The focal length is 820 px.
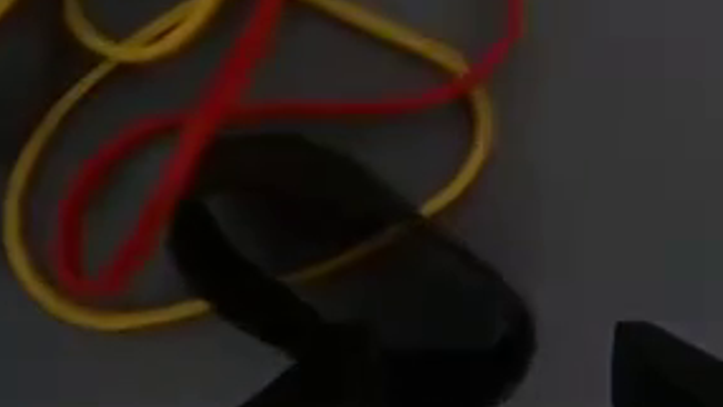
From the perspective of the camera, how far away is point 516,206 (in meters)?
0.131

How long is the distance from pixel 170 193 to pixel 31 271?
0.026 m

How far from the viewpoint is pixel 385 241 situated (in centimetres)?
12.8

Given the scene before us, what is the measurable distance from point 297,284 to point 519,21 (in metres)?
0.053

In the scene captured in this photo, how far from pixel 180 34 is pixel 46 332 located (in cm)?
5.2

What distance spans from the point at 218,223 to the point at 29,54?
1.41 inches

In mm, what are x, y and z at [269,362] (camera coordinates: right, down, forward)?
(-15, 26, 135)

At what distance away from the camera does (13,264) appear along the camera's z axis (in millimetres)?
126

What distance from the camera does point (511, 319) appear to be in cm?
13.5

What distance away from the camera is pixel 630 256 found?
0.441 feet

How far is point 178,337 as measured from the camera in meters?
0.133

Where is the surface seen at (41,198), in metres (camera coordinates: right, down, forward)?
(-0.047, -0.001, 0.126)

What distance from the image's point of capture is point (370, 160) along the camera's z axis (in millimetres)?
128

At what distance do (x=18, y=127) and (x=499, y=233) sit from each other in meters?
0.074

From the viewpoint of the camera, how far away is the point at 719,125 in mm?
130

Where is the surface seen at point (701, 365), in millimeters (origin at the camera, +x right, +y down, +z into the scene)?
(37, 18, 87)

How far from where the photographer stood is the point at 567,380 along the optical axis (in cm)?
13.9
